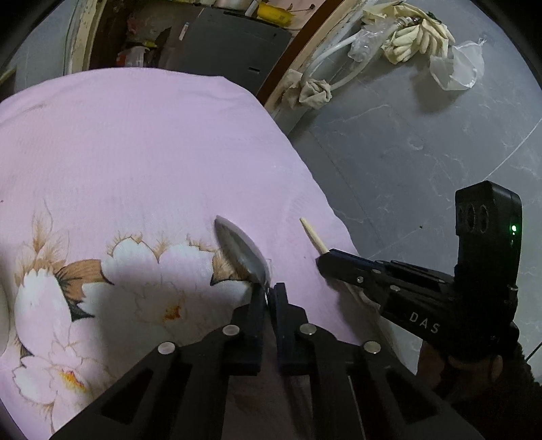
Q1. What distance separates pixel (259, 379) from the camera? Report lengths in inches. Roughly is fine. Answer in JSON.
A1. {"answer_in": 4}

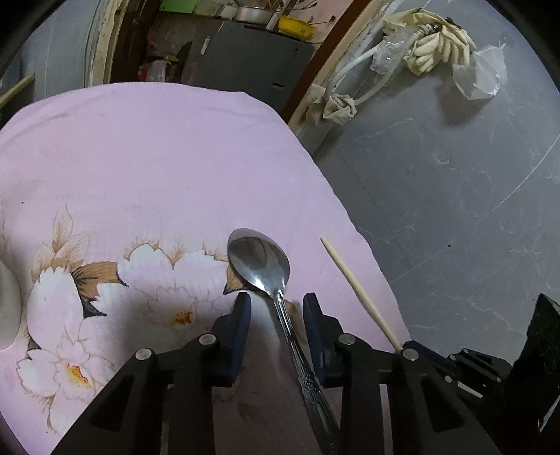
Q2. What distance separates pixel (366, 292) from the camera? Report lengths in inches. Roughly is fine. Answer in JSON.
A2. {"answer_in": 7}

